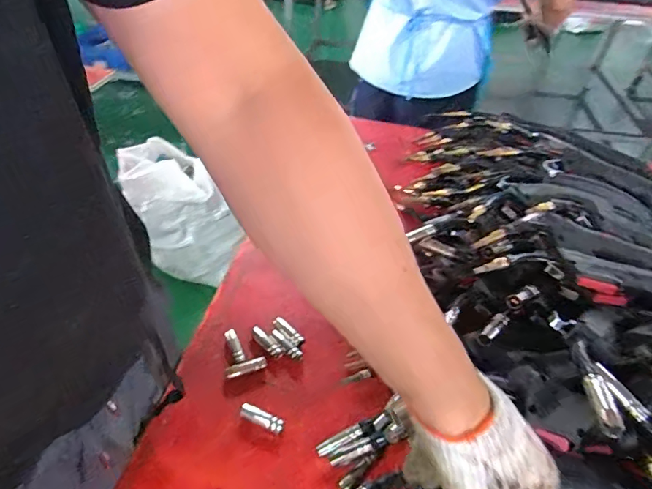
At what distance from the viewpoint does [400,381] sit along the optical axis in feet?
1.013

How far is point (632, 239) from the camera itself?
0.641 m

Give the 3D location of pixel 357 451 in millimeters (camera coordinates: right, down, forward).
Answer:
(31, 217, 501)

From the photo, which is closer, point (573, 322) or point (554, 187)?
point (573, 322)

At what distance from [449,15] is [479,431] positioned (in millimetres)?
1033

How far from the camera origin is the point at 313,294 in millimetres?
306

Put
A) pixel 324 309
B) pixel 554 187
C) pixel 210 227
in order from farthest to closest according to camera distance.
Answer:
pixel 210 227
pixel 554 187
pixel 324 309

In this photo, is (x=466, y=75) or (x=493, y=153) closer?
(x=493, y=153)

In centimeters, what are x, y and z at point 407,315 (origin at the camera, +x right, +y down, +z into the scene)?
(5.0, 4.4, 29.6)

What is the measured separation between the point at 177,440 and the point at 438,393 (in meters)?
0.366

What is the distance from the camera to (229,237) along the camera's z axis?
1.624 m

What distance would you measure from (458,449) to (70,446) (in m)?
0.305

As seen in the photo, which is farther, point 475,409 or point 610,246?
point 610,246

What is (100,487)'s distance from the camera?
0.428m

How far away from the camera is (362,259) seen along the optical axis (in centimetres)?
29.5

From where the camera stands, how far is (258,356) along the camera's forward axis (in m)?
0.615

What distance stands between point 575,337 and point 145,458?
1.555 ft

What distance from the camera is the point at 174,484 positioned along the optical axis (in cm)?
50.6

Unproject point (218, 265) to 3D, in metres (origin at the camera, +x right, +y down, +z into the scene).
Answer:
(-0.392, 0.075, 1.657)

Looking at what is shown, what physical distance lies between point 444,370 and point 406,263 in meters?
0.070

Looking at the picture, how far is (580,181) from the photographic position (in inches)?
27.69

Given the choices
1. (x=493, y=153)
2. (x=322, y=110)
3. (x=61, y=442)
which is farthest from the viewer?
(x=493, y=153)

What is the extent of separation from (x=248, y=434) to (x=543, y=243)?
16.40 inches
